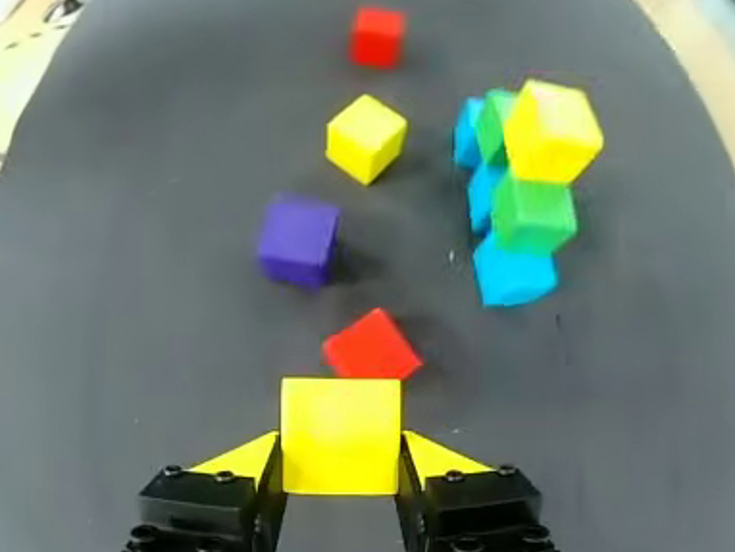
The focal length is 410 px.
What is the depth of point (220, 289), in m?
0.198
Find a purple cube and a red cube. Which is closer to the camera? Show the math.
Purple cube: at (297, 231), depth ≈ 17.7 cm
Red cube: at (378, 29), depth ≈ 22.6 cm
Comparison: 17.7 < 22.6
Closer to the camera: purple cube
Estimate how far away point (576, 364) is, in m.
0.199
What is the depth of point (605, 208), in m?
0.232
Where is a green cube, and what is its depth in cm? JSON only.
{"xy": [532, 212], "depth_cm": 15.7}
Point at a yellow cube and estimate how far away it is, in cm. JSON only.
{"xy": [555, 139], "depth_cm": 13.3}
